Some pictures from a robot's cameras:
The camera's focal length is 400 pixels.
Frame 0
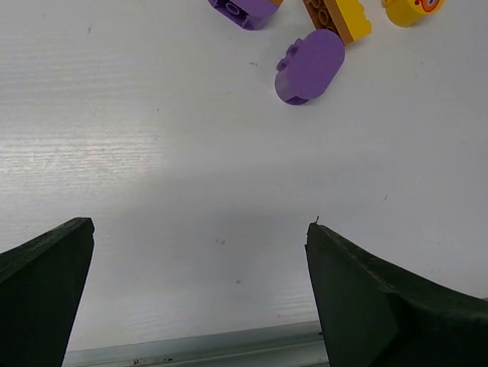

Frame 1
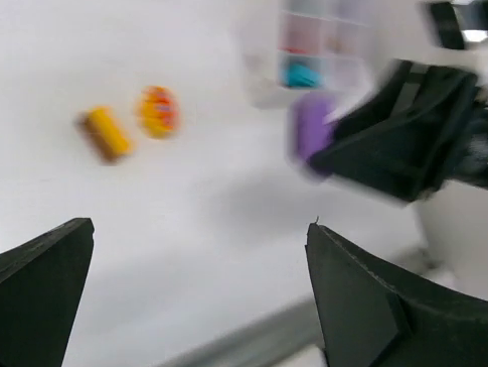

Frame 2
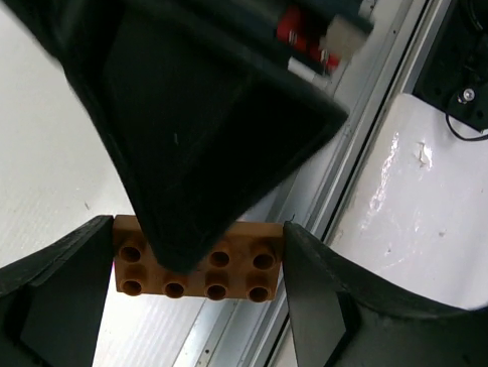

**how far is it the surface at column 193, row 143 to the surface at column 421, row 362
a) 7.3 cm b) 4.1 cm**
a

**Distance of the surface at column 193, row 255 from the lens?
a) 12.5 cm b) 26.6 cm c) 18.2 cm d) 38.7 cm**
a

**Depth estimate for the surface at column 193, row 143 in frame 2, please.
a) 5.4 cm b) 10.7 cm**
b

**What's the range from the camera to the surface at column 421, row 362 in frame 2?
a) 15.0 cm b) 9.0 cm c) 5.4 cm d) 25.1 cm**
c

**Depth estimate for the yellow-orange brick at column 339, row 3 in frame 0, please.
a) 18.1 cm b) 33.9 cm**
b

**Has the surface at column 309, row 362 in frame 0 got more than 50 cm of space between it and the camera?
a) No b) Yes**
a

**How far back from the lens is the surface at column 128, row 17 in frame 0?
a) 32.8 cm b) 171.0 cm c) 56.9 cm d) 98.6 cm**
a

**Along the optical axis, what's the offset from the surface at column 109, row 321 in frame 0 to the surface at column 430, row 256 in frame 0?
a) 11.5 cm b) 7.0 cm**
b

